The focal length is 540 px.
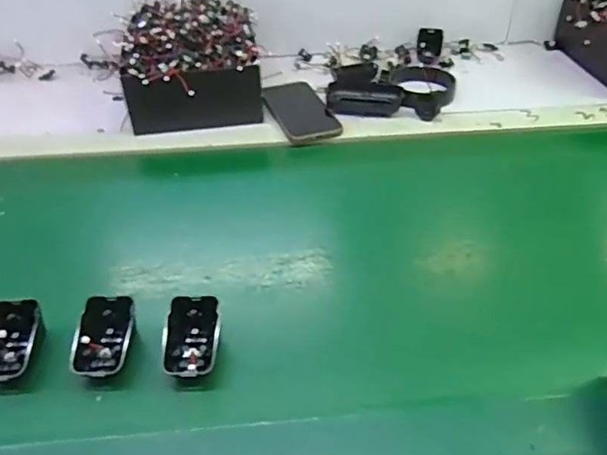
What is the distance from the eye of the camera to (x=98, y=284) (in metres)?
0.977

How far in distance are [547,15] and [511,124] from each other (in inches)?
12.83

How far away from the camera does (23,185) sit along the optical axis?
2.678 feet

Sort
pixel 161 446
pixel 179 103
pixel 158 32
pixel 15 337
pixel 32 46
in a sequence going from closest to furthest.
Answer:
pixel 161 446 → pixel 15 337 → pixel 179 103 → pixel 158 32 → pixel 32 46

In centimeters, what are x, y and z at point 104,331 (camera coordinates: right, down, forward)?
(-17.2, 9.0, 46.7)

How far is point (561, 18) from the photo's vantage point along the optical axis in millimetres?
927

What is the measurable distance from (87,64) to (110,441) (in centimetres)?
68.2

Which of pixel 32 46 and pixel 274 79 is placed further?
pixel 32 46

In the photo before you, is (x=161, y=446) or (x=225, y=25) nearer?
(x=161, y=446)

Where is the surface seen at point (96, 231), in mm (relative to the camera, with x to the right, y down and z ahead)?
(-357, 7, 932)

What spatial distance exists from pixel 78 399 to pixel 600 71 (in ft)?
2.715

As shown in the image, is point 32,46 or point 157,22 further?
point 32,46

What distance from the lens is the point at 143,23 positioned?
75.4 cm

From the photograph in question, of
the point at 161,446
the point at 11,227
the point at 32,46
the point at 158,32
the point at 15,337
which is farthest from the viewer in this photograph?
the point at 32,46

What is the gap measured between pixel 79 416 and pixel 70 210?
21.06 inches

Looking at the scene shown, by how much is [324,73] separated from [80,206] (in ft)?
1.497

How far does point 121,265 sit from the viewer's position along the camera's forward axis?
970 mm

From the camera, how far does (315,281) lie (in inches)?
20.98

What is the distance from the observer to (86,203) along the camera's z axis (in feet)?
2.931

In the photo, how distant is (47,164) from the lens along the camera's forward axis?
2.649 ft

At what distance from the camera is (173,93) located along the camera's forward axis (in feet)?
2.198

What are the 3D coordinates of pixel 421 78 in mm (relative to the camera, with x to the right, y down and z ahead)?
(174, -220, 792)

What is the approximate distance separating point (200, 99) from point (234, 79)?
50 mm
